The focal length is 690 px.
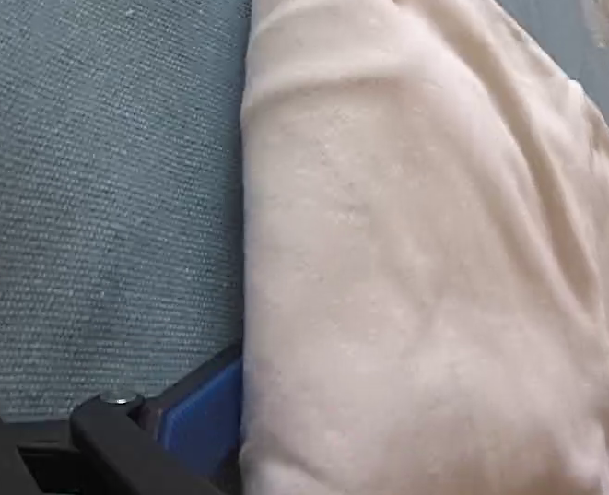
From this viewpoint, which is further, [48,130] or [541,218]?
[541,218]

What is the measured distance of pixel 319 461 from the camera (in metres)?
0.121

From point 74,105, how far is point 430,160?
3.07 inches

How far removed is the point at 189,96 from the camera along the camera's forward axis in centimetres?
15.3

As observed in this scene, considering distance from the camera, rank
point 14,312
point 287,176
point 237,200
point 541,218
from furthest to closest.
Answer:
point 541,218, point 237,200, point 287,176, point 14,312

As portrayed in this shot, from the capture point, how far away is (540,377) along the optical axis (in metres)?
0.183

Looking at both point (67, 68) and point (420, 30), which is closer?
point (67, 68)

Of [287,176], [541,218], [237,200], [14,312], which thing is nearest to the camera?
[14,312]

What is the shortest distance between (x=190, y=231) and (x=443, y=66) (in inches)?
2.87

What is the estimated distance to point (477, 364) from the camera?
0.156 meters

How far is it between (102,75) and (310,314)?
65mm

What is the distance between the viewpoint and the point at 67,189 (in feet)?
0.417

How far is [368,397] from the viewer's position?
0.131 metres

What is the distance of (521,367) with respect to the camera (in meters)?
0.175

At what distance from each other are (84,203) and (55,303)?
0.020 m

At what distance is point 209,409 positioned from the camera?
0.118 meters

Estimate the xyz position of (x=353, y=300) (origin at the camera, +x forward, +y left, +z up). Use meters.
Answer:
(0.134, -0.009, -0.010)

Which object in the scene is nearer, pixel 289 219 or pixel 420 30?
pixel 289 219

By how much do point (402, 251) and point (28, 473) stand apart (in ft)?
0.288

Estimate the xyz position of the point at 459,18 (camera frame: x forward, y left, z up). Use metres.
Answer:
(0.173, -0.040, 0.061)

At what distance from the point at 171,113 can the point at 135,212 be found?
25mm

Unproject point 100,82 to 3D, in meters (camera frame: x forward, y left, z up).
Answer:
(0.136, 0.043, 0.033)

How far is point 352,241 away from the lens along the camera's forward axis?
136 millimetres
